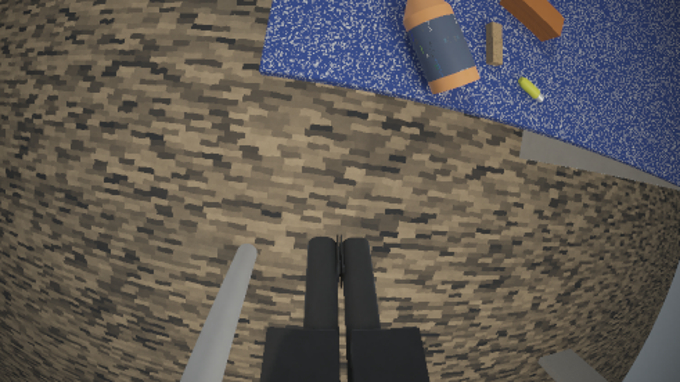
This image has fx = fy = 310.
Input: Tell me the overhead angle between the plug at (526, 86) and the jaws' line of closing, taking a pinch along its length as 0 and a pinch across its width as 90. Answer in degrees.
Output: 27 degrees
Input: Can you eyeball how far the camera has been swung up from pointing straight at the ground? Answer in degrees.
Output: 14 degrees
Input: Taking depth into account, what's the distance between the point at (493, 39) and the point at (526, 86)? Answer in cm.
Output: 8.3 cm
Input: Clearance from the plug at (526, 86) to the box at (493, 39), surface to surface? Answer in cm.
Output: 4.2 cm
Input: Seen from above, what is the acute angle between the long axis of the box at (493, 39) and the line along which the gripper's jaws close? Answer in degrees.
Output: 88 degrees
